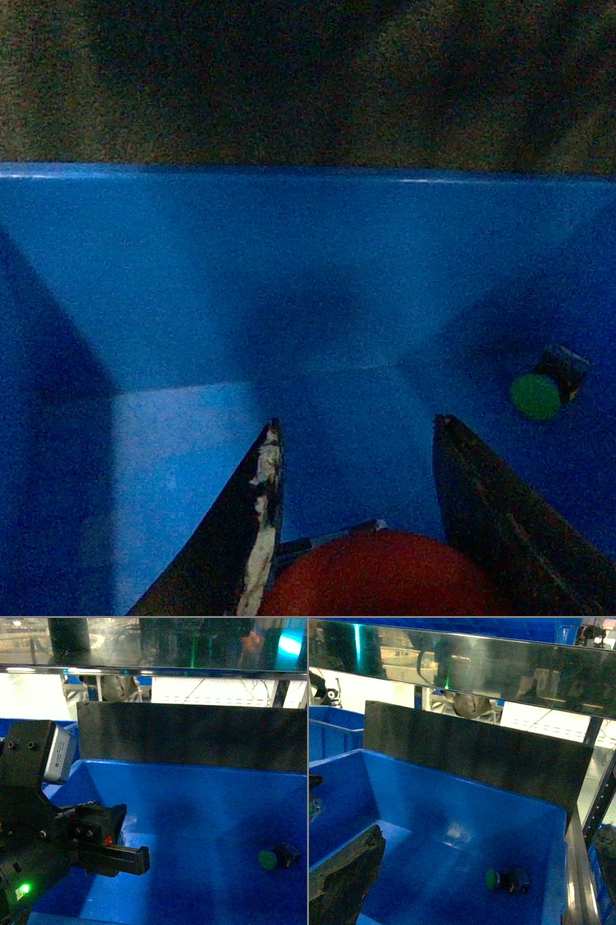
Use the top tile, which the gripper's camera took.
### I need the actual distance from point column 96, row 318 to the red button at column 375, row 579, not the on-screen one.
29.8 centimetres.

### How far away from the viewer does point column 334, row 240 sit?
34.3 centimetres.

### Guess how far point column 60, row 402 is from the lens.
35.5 centimetres.

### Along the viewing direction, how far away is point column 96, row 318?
32.8 centimetres.

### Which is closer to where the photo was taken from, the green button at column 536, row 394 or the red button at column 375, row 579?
The red button.

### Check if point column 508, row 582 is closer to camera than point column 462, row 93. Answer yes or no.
Yes.

